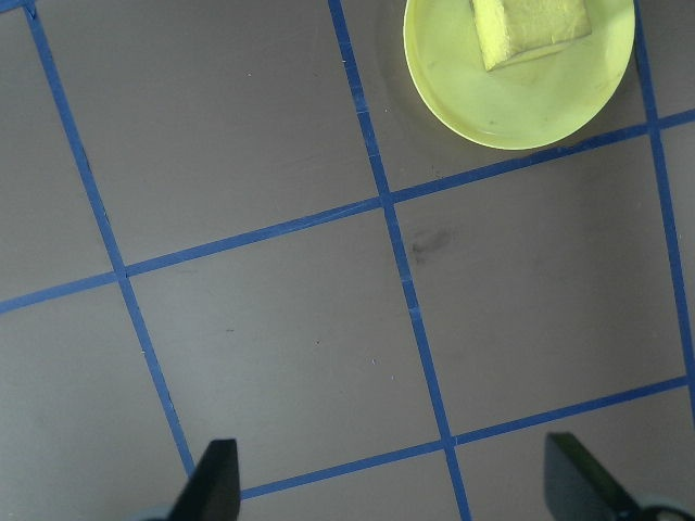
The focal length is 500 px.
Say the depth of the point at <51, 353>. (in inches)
From where the picture was taken, the point at <51, 353> is about 18.0 in away.
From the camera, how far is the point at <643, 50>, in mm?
The point at <643, 50> has a depth from the camera of 421 mm.
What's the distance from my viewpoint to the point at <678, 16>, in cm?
The point at <678, 16> sits 41.6 cm from the camera.
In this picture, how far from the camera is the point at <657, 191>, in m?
Along the camera's viewing axis, the point at <657, 191> is 0.441 m out.
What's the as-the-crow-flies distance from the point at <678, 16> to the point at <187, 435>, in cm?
The Euclidean distance from the point at <678, 16> to the point at <187, 435> measures 56.9 cm.
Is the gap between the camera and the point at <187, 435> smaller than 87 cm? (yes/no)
yes
